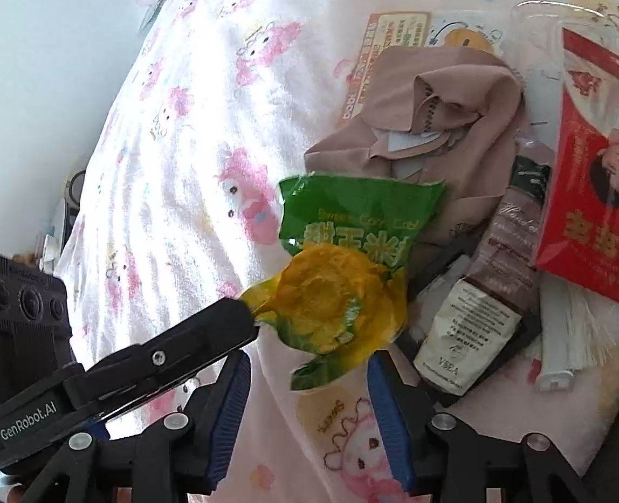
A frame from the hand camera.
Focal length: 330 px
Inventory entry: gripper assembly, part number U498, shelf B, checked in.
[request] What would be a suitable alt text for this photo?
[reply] A robotic gripper reaches toward a snack wrapper among assorted items on a patterned fabric.
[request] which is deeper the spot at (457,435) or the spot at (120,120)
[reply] spot at (120,120)
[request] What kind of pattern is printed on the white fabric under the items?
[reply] The fabric is printed with pink cartoon characters.
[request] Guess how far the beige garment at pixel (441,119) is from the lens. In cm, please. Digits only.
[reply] 17.6
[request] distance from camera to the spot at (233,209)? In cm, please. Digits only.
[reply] 29.4
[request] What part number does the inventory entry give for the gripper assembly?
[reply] The part number given is U498.
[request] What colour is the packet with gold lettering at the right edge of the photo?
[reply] The packet at the right edge is mainly red.
